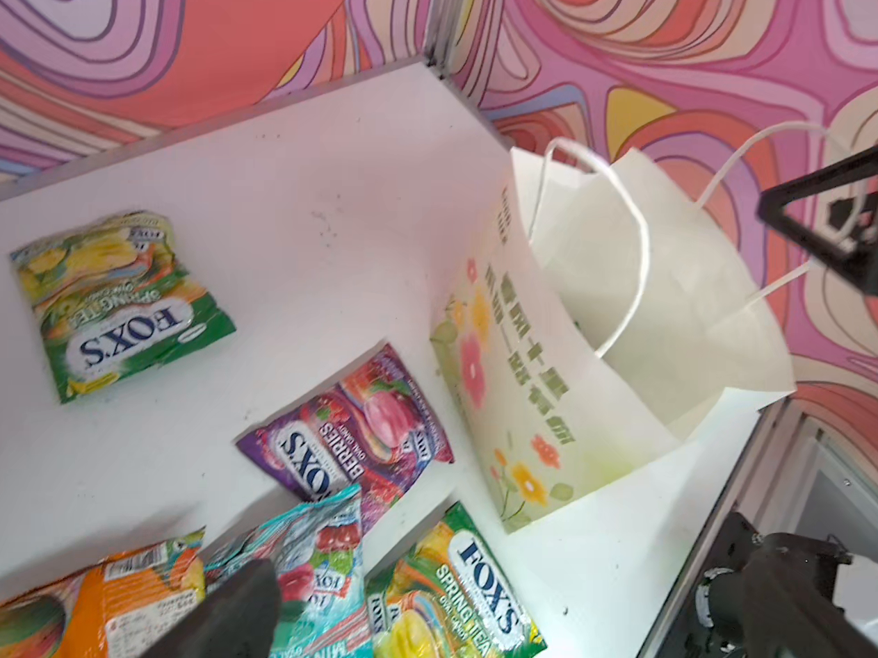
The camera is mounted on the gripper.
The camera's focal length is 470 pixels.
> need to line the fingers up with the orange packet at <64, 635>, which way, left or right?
left
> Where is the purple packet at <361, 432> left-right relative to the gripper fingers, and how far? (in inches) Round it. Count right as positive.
-5
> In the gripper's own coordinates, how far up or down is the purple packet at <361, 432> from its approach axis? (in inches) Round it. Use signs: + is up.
-7
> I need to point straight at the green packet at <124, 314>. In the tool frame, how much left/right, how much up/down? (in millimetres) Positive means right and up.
-317, -84
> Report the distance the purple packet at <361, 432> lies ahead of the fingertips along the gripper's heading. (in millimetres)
273
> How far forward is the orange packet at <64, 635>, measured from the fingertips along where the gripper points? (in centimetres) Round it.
12
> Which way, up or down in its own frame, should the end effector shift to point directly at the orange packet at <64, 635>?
down
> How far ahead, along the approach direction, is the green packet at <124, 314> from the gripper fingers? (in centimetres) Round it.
30
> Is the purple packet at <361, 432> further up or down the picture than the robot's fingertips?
up
